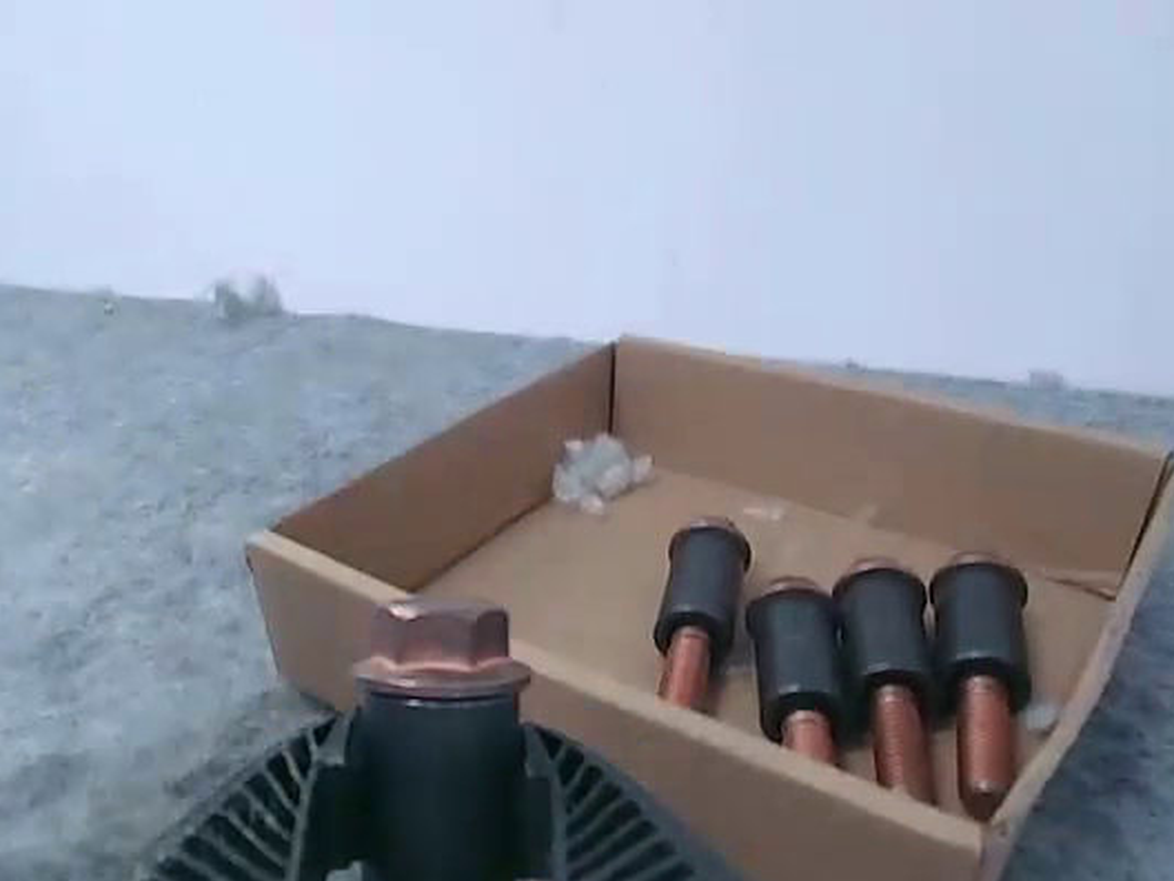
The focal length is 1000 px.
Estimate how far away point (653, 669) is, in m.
0.226
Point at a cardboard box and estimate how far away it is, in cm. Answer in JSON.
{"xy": [436, 500], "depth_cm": 25.7}
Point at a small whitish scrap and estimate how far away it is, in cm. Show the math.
Position in the image: (600, 467)
Edge pixels: (585, 511), (615, 437)
Size in the image = √((615 - 585)² + (511 - 437)²) = 80 px
Physical size ≈ 2.4 cm
Distance = focal length · physical size / size in the image = 1000 · 2.4 / 80 = 30.0 cm
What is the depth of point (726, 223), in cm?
37.8
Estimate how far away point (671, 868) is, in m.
0.093
